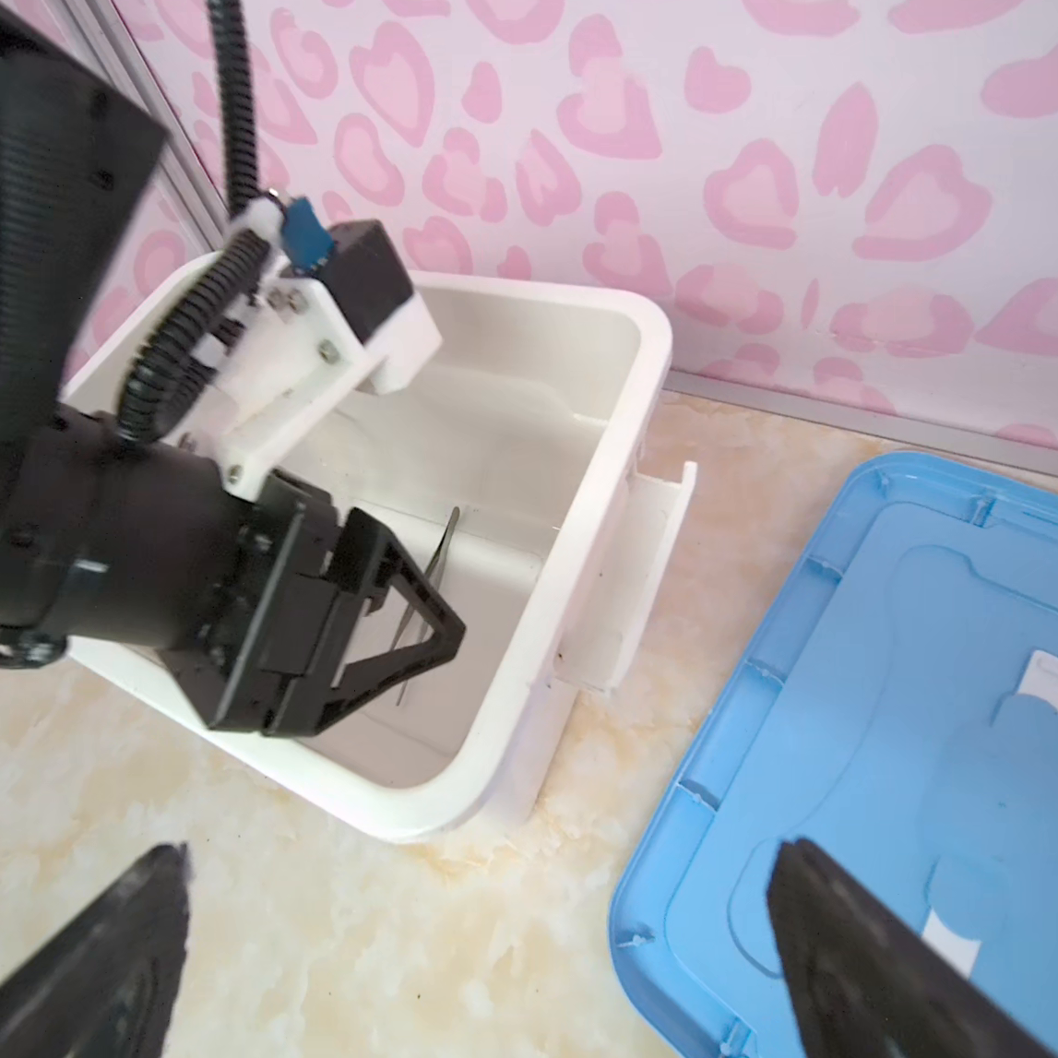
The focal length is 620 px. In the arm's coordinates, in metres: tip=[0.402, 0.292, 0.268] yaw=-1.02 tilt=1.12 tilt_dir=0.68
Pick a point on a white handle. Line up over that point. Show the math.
White handle: pixel (601, 642)
Going straight down, the gripper lands at: (608, 970)
Gap right in the image ≈ 0.021 m
Gap up in the image ≈ 0.084 m
Image right, in the arm's axes = (cos(yaw), sin(yaw)) = (cos(-1.02), sin(-1.02)) = (0.523, -0.852)
Image up, in the arm's axes = (-sin(yaw), cos(yaw)) = (0.852, 0.523)
Move = gap right × image right + gap up × image up = 0.021 × (0.523, -0.852) + 0.084 × (0.852, 0.523) = (0.083, 0.026) m
Target = tip + move = (0.402, 0.292) + (0.083, 0.026) = (0.485, 0.318) m
Length of the move = √(0.083² + 0.026²) = 0.087 m
Lined up before moving (within 0.02 m)? 0.087 ≥ 0.02, so no
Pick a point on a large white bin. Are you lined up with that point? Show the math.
Large white bin: pixel (509, 434)
Going straight down, the gripper lands at: (608, 970)
Gap right in the image ≈ -0.020 m
Gap up in the image ≈ 0.254 m
Image right, in the arm's axes = (cos(yaw), sin(yaw)) = (cos(-1.02), sin(-1.02)) = (0.523, -0.852)
Image up, in the arm's axes = (-sin(yaw), cos(yaw)) = (0.852, 0.523)
Move = gap right × image right + gap up × image up = -0.020 × (0.523, -0.852) + 0.254 × (0.852, 0.523) = (0.206, 0.150) m
Target = tip + move = (0.402, 0.292) + (0.206, 0.150) = (0.608, 0.442) m
Length of the move = √(0.206² + 0.150²) = 0.255 m
Lined up (within 0.02 m)? 0.255 ≥ 0.02, so no
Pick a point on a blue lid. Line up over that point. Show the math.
Blue lid: pixel (1044, 707)
Going straight down, the gripper lands at: (608, 970)
Gap right in the image ≈ 0.224 m
Gap up in the image ≈ 0.095 m
Image right, in the arm's axes = (cos(yaw), sin(yaw)) = (cos(-1.02), sin(-1.02)) = (0.523, -0.852)
Image up, in the arm's axes = (-sin(yaw), cos(yaw)) = (0.852, 0.523)
Move = gap right × image right + gap up × image up = 0.224 × (0.523, -0.852) + 0.095 × (0.852, 0.523) = (0.198, -0.141) m
Target = tip + move = (0.402, 0.292) + (0.198, -0.141) = (0.600, 0.151) m
Length of the move = √(0.198² + (-0.141)²) = 0.243 m
Lined up before moving (within 0.02 m)? 0.243 ≥ 0.02, so no
